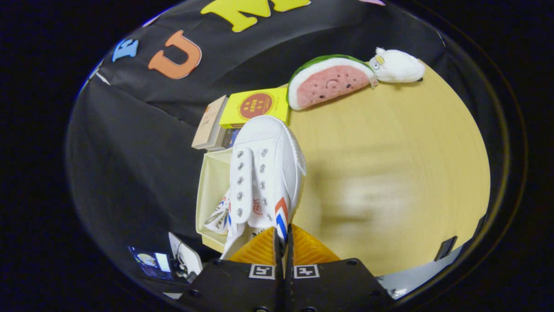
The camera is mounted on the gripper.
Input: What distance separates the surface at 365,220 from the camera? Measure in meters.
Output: Roughly 0.261 m
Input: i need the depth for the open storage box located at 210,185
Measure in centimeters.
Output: Roughly 42.5 cm
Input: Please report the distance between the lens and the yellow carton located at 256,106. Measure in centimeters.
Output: Roughly 51.4 cm
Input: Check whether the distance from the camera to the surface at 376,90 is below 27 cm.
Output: No
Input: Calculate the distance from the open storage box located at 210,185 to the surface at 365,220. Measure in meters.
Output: Roughly 0.442 m
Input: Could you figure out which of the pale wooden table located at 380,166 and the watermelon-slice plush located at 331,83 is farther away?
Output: The watermelon-slice plush
